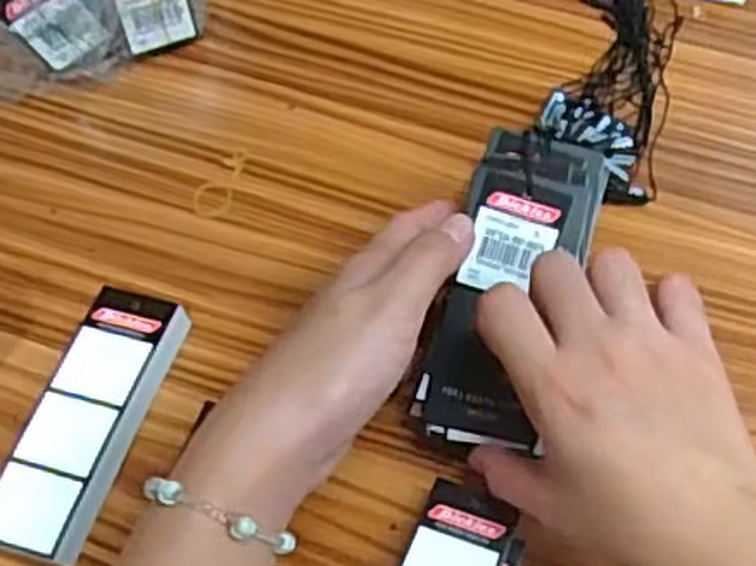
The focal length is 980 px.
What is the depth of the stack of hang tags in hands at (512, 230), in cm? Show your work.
Edge pixels: (546, 136), (464, 444)
Actual size ≈ 13.2 cm
Apparent size = √((546 − 464)² + (444 − 136)²) = 319 px
Distance = focal length × actual size ÷ apparent size = 980 × 13.2 ÷ 319 = 40.6 cm
